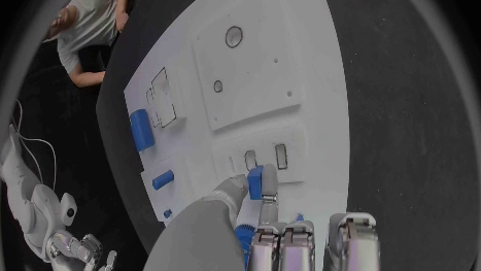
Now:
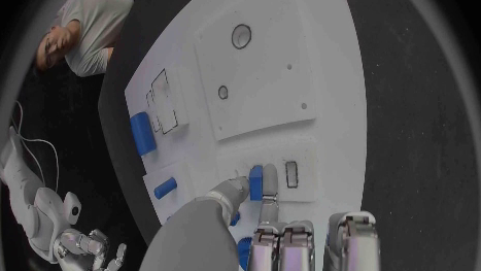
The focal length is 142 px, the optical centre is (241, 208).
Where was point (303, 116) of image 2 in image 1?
[289, 103]
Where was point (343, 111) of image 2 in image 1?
[325, 97]
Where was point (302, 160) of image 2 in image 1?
[290, 142]
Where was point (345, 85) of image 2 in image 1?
[326, 73]
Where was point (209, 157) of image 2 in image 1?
[205, 147]
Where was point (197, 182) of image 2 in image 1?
[193, 173]
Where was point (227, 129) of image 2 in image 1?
[221, 119]
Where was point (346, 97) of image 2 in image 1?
[328, 84]
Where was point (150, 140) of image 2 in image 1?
[149, 136]
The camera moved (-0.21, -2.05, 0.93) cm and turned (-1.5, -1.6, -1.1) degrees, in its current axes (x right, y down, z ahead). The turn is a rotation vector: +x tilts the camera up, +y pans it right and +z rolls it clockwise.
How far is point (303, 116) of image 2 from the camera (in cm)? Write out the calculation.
Match in image 1: (289, 103)
Lens distortion: too large to triangulate
Estimated depth ≈ 10.7 cm
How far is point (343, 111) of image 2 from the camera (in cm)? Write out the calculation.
Match in image 1: (325, 97)
Lens distortion: too large to triangulate
Estimated depth ≈ 9.4 cm
